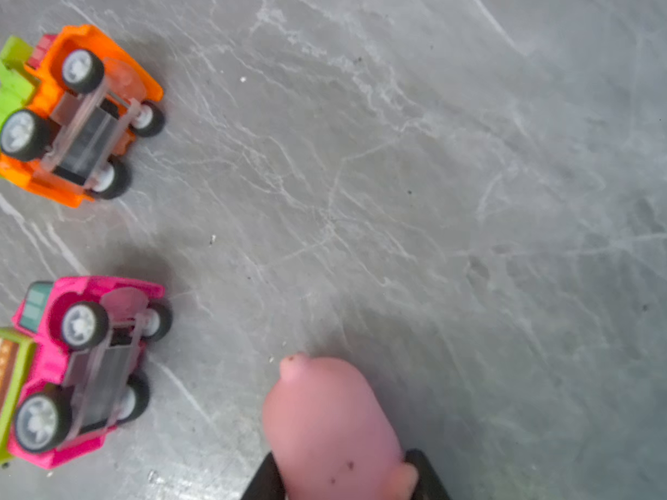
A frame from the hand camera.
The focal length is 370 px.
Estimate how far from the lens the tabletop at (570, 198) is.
Roughly 0.108 m from the viewpoint.
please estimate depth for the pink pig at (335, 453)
The pink pig at (335, 453) sits about 0.082 m away.
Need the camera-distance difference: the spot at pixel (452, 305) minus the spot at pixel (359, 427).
Roughly 0.021 m farther from the camera.
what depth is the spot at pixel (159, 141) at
The spot at pixel (159, 141) sits about 0.128 m away.
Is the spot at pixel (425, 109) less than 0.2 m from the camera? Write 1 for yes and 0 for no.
1
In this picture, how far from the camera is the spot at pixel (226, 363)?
That's 0.113 m.
